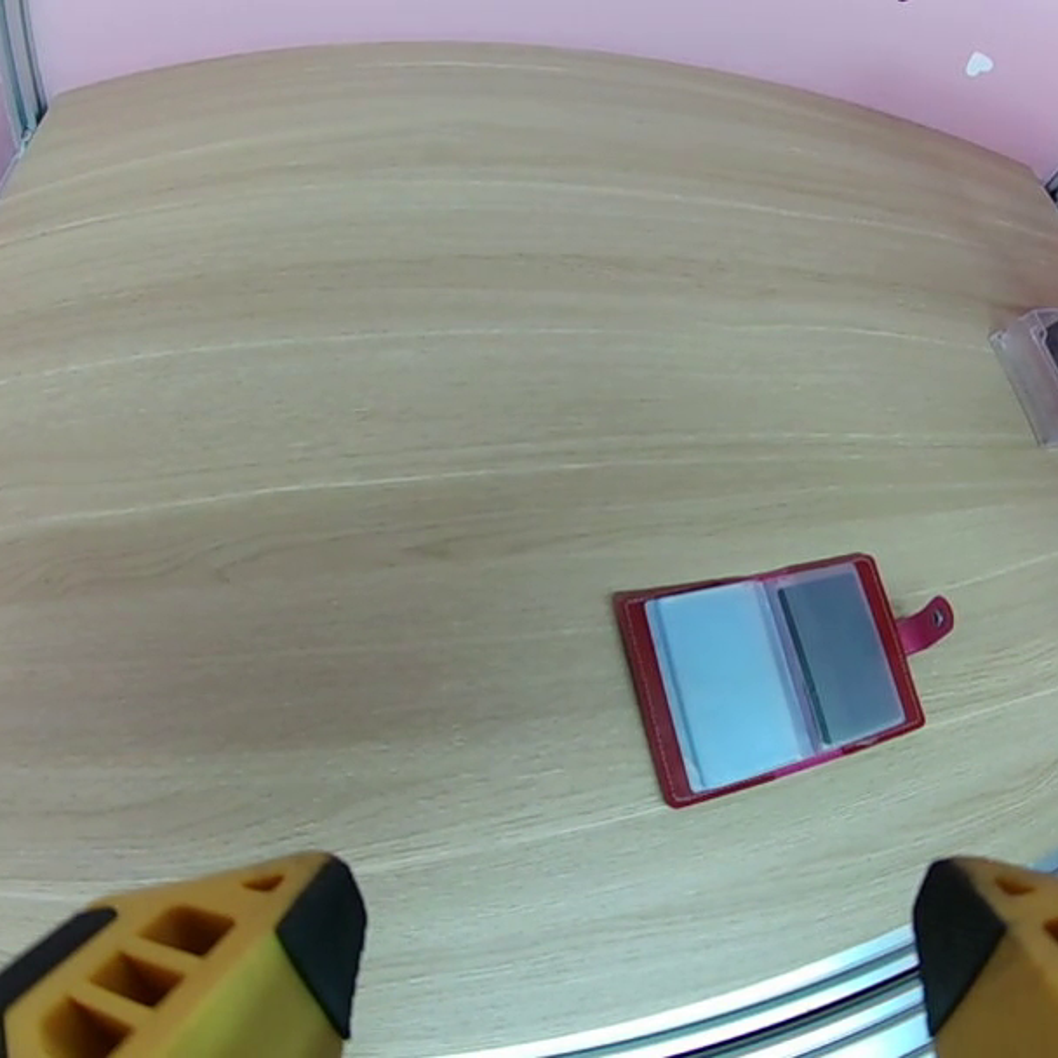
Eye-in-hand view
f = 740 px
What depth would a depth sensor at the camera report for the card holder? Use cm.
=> approx. 35.7 centimeters
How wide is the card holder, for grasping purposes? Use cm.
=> approx. 10.2 centimeters
